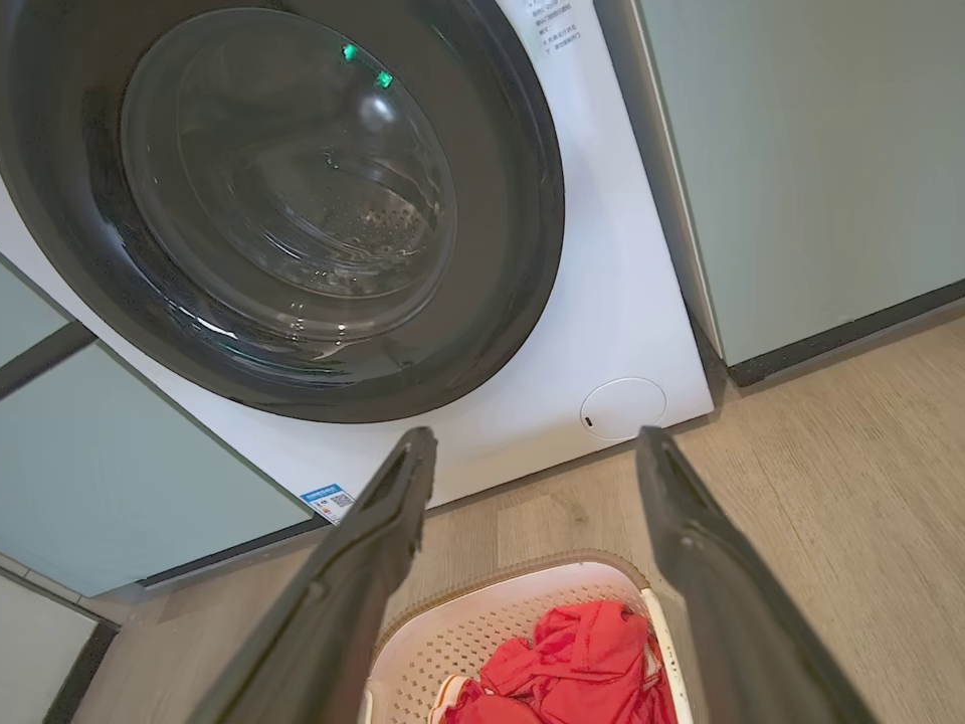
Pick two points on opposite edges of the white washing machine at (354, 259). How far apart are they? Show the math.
Real span ≈ 67.1 cm
Opposite edges: (9, 259), (669, 259)
Span in the image = 669 − 9 = 660 px
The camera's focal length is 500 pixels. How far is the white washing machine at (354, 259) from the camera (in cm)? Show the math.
Depth = focal length × real span ÷ span in the image = 500 × 67.1 ÷ 660 = 50.8 cm
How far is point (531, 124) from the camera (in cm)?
39.8
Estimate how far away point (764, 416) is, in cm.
66.3
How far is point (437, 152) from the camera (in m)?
0.437
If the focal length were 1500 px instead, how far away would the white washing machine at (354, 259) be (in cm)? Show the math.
Depth = focal length × real span ÷ span in the image = 1500 × 67.1 ÷ 660 = 152.5 cm
